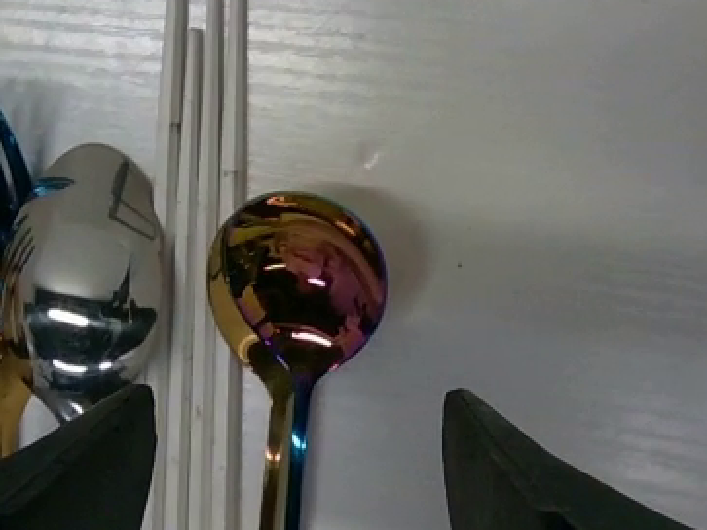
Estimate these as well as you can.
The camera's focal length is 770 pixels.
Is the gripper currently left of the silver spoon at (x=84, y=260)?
no
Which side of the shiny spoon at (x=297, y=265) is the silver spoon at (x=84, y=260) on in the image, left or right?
left
